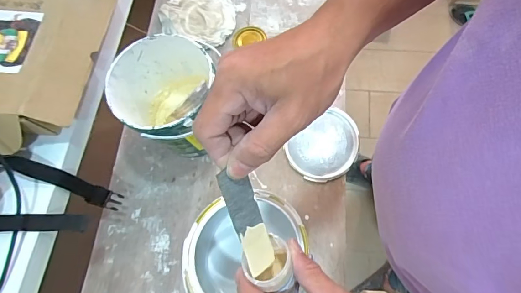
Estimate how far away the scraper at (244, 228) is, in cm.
27.7
